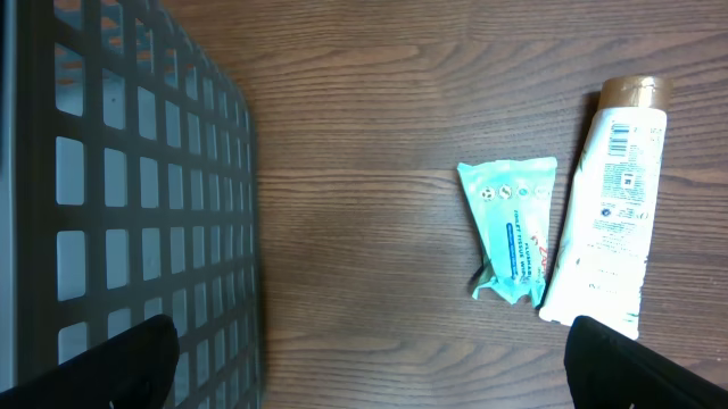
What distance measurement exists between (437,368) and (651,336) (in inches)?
7.44

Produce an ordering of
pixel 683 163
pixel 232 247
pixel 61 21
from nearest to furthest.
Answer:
pixel 61 21, pixel 232 247, pixel 683 163

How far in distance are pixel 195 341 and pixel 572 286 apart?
0.966 feet

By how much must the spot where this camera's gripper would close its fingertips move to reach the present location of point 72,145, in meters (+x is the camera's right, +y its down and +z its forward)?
(-0.112, -0.057, 0.045)

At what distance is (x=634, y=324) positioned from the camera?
0.991 ft

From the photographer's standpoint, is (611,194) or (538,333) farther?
(538,333)

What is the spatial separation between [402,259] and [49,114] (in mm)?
282

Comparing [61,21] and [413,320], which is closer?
[61,21]

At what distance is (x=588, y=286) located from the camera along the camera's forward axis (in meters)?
0.31

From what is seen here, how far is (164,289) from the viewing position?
7.78 inches

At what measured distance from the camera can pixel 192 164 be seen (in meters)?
0.24

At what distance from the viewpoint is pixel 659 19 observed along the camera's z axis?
0.33 metres

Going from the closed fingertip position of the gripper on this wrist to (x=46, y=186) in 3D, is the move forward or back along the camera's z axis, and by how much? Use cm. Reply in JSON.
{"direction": "forward", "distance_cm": 3.3}

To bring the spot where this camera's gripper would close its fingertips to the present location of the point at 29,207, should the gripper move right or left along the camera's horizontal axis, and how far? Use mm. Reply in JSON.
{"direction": "left", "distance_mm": 111}

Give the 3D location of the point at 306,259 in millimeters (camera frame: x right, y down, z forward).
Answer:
(-59, 54, 370)

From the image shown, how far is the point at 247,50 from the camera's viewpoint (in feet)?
1.26

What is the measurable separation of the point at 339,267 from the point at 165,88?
0.723ft

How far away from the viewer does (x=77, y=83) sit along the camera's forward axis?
145 millimetres

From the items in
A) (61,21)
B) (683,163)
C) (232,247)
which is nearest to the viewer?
(61,21)

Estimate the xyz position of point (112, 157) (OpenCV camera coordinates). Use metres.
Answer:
(-0.112, -0.021, 0.162)

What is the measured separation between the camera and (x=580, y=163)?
31.9cm

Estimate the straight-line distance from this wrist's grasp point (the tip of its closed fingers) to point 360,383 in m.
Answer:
0.30

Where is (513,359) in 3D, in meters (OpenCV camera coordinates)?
(0.136, 0.142, 0.338)

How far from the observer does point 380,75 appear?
0.36 meters

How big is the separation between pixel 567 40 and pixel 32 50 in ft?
1.25

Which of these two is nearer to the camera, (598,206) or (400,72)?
(598,206)

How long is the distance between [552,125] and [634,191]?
89 mm
